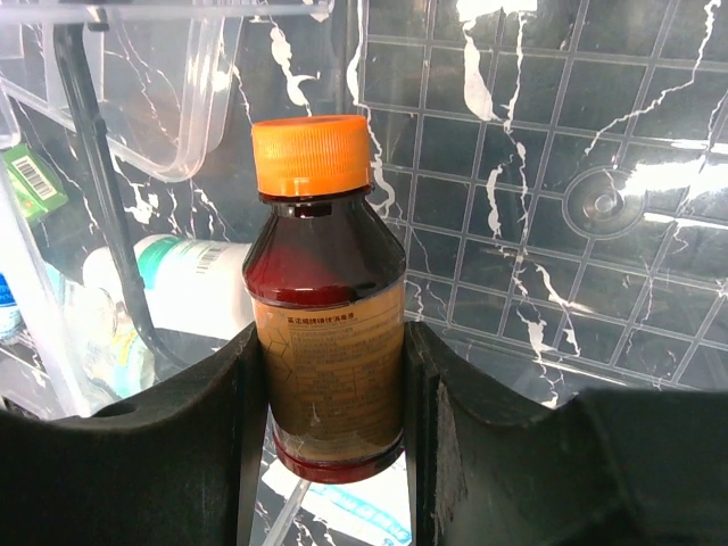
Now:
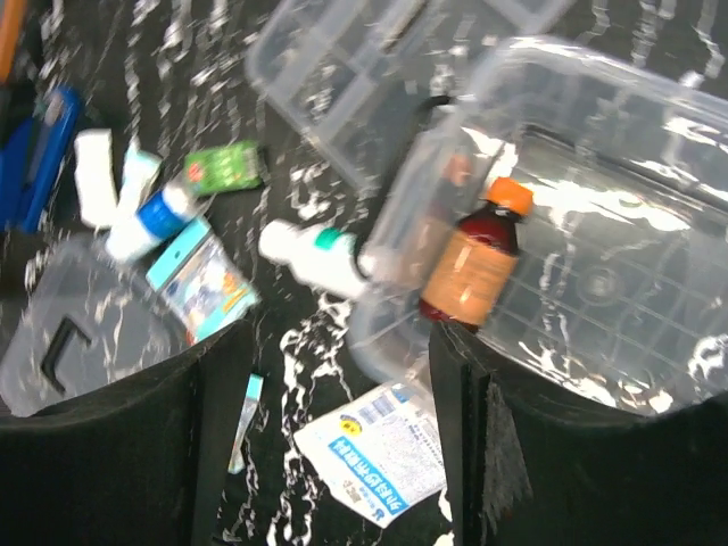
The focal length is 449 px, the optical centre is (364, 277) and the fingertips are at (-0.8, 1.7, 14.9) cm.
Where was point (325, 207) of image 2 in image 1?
[156, 201]
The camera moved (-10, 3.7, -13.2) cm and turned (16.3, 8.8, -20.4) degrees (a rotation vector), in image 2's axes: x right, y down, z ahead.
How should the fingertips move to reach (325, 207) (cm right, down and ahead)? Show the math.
Match in image 1: (156, 201)
Lens distortion: small
Without the rotation = (156, 201) rotated by (-16.3, -8.8, 20.4) degrees = (95, 242)
Shift in x = 95 - 325 = -230 px
Pixels from centre = 95 - 364 = -269 px
Depth = (focal length · move right - pixels from centre · move ahead) / shift = (449 · (-10) - (-269) · (-13.2)) / (-230) = (-4490 - 3550.8) / (-230) = -8040.8 / (-230) = 35.0 cm
Right of the camera = (x - centre x) · depth / focal length = (325 - 364) · 35.0 / 449 = -3.0 cm
Down from the camera = (y - centre y) · depth / focal length = (207 - 277) · 35.0 / 449 = -5.5 cm
Offset = (right, down, depth) - fingertips = (-3.0, -5.5, 35.0) - (-0.8, 1.7, 14.9) = (-2.2, -7.2, 20.1) cm
Between the fingers? no
